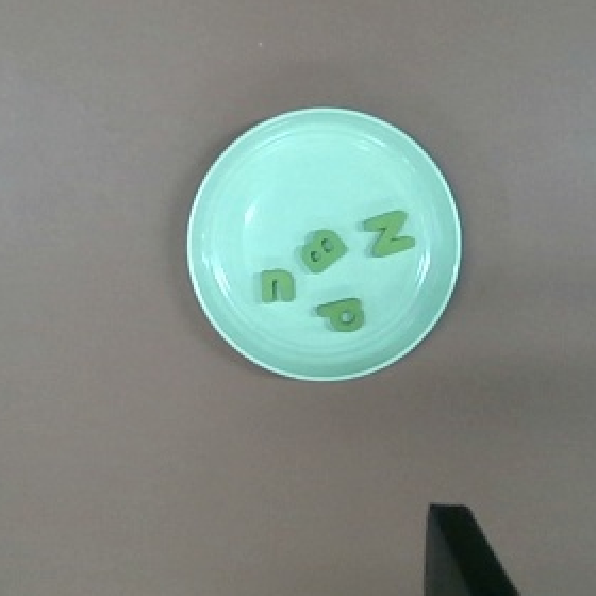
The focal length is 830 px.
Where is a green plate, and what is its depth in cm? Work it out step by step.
Location: (324, 220)
Edge pixels: (188, 244), (460, 244)
Apparent size = 460 − 188 = 272 px
Physical size ≈ 20.0 cm
Distance = focal length × physical size ÷ apparent size = 830 × 20.0 ÷ 272 = 61.0 cm
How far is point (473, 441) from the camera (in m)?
0.636
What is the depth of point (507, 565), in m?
0.640
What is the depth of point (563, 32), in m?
0.624
